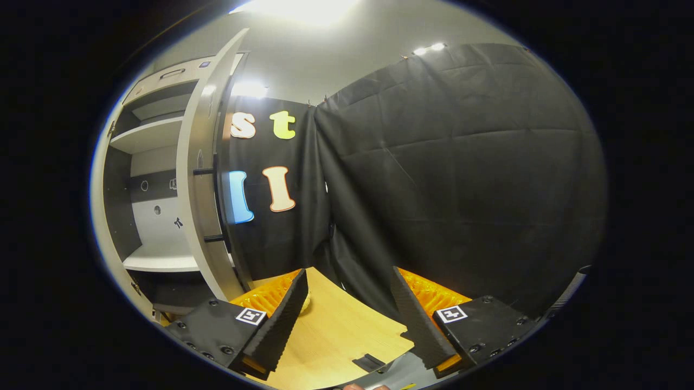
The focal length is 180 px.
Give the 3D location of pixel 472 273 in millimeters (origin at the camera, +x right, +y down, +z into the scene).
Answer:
(541, 366, 542)

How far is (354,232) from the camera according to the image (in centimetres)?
105.3

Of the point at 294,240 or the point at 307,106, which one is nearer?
the point at 294,240

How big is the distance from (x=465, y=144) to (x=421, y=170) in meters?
0.239

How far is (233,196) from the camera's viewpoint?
2.545ft

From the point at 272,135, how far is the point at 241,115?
11.88 inches

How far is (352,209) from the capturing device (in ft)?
3.478

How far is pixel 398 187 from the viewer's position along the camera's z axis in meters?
0.804

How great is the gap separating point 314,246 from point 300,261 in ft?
0.557

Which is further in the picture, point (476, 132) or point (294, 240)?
point (294, 240)

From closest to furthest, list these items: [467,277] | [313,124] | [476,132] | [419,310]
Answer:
[419,310]
[476,132]
[467,277]
[313,124]

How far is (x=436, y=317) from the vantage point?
6.1 cm

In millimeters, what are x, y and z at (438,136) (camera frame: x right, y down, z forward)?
(382, -301, 616)

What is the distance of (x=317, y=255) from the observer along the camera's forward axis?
119.2 centimetres

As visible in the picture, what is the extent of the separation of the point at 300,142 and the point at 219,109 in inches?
38.45

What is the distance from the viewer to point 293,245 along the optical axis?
43.04 inches

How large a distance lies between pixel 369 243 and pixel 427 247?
0.359 metres

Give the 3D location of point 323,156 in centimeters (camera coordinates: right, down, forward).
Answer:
(-18.2, -35.4, 122.3)

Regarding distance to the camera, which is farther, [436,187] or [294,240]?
[294,240]

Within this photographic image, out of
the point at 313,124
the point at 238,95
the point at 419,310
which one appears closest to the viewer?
the point at 419,310

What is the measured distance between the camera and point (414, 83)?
2.068 feet

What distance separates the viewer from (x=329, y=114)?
1155 millimetres

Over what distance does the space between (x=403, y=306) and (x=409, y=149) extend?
0.759 meters
